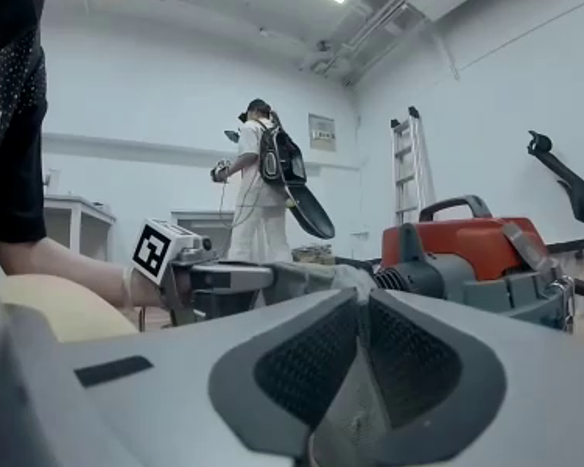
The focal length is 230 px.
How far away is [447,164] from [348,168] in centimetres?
162.8

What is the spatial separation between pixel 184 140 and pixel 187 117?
298 mm

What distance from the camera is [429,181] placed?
2.442 metres

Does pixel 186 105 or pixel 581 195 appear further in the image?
pixel 186 105

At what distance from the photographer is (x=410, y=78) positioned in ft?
8.166

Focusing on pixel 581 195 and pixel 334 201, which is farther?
pixel 334 201

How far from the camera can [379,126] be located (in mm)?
3148

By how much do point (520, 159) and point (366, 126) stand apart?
95.81 inches

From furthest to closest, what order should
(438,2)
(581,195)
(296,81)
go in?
(296,81) > (438,2) > (581,195)

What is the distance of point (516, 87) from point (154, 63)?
163.57 inches

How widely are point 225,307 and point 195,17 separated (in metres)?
3.715

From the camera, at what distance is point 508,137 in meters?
1.510

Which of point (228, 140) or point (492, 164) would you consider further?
point (228, 140)

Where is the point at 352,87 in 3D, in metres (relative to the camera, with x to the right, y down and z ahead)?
(0.989, -2.615, 3.613)

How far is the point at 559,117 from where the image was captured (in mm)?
1013

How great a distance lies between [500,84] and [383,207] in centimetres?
221.5

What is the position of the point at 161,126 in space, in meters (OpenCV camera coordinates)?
(-1.543, -1.115, 2.478)

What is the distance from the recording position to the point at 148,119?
2416 mm

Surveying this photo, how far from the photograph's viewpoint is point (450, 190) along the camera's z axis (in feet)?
7.271

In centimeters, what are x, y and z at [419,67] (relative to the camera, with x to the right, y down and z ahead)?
(162.1, -221.7, 231.6)

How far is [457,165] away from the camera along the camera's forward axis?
2.097 metres

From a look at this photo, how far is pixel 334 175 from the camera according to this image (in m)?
3.440

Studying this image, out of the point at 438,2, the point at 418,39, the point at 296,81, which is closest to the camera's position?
the point at 438,2
